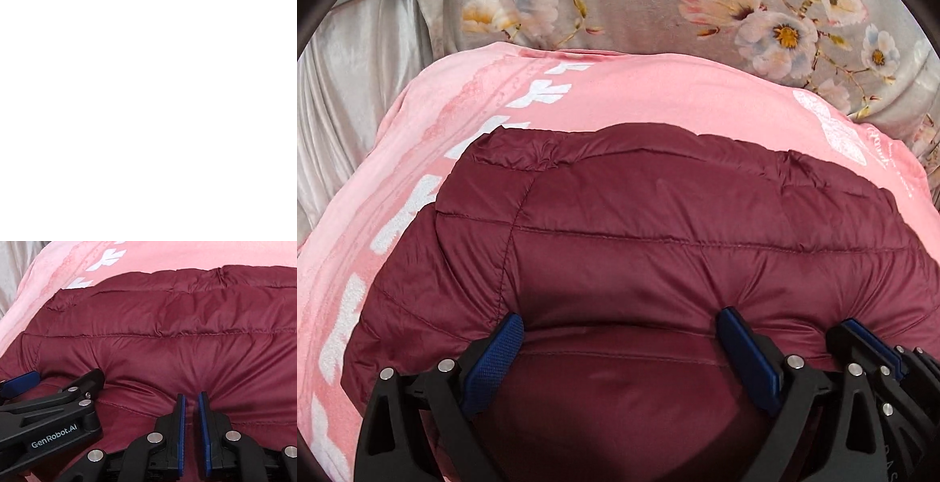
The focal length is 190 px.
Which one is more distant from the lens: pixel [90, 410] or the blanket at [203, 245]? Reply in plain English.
The blanket at [203, 245] is deeper.
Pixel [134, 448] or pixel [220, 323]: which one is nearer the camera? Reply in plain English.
pixel [134, 448]
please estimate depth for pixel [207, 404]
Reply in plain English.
100 mm, roughly.
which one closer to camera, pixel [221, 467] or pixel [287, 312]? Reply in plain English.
Pixel [221, 467] is closer.
